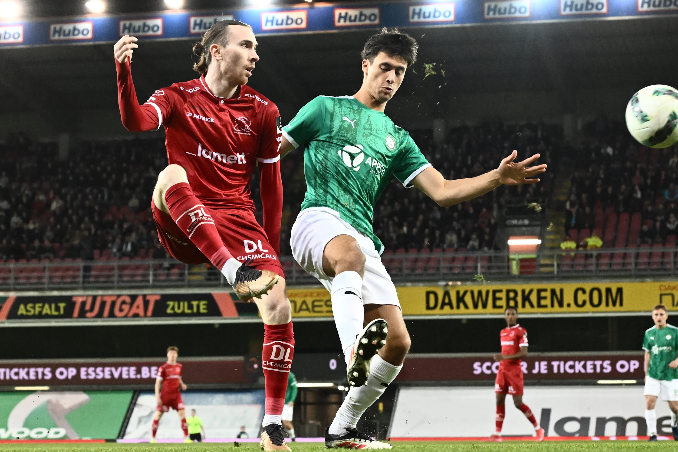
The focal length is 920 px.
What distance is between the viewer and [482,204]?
29670mm

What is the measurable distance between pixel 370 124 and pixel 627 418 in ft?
56.3

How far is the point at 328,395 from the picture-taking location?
83.6 ft

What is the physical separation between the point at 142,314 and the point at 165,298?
2.59 ft

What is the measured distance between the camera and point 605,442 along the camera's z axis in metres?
9.67

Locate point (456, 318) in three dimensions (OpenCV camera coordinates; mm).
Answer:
(3150, 2464, 24505)

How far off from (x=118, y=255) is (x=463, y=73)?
1363cm

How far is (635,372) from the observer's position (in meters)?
22.8

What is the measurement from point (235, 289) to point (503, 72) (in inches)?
1113

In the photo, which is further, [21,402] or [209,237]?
[21,402]

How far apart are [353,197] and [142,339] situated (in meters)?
22.7

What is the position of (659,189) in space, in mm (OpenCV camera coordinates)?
(10020, -1150, 28456)

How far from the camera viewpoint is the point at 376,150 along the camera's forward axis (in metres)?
6.49

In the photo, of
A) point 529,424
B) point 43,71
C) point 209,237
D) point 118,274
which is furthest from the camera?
point 43,71

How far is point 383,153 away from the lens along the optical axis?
21.5 ft

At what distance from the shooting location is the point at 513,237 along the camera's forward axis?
28322mm

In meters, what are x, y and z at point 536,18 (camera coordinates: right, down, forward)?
(5.72, -6.00, 26.36)

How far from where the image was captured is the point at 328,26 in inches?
1077

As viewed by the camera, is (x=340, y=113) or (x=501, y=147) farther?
(x=501, y=147)

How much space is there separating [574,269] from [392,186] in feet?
27.6

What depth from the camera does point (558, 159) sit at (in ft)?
103

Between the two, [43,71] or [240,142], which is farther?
[43,71]

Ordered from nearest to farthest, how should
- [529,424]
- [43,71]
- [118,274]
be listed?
1. [529,424]
2. [118,274]
3. [43,71]
